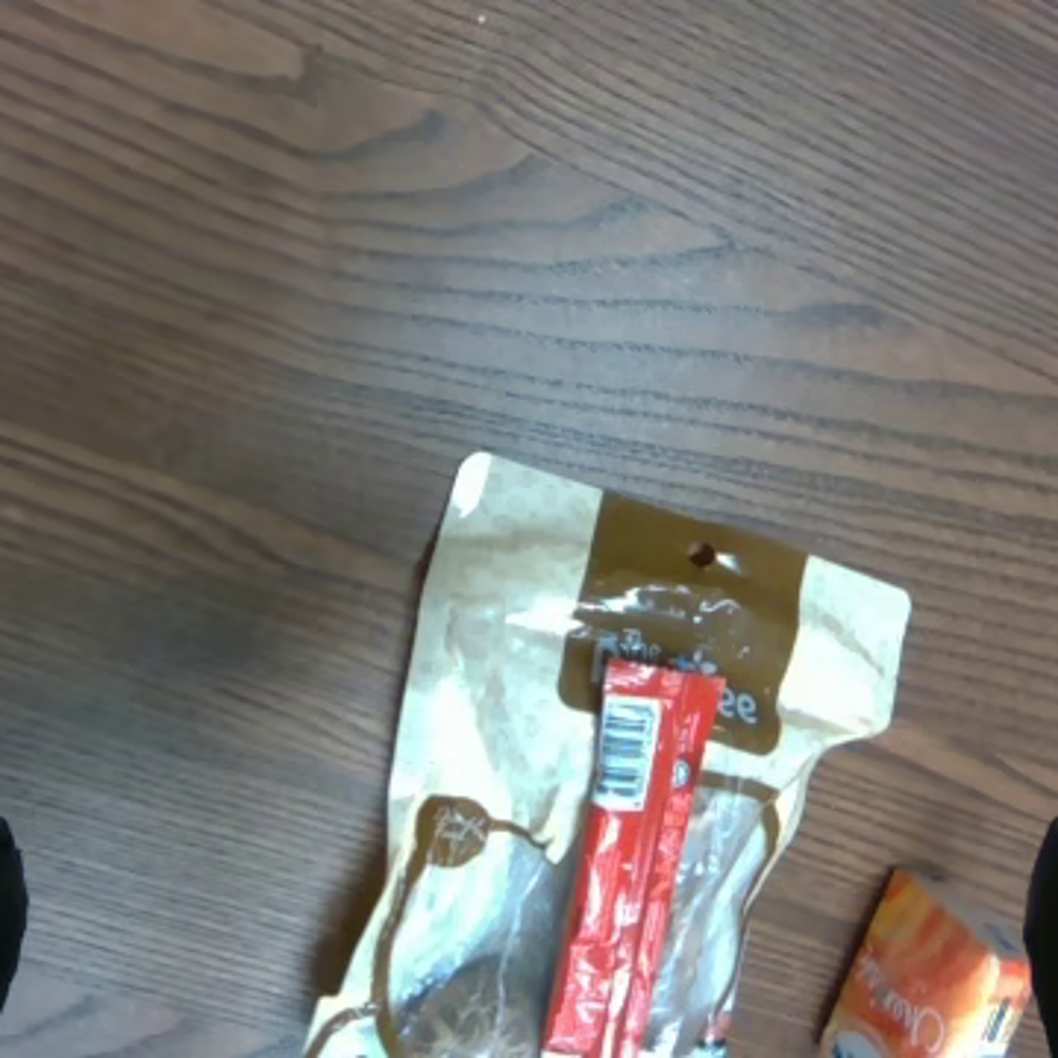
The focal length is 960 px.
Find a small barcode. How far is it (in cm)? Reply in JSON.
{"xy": [627, 739], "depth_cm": 26.4}
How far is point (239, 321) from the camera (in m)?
0.264
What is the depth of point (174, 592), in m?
0.274
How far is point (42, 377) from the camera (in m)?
0.258
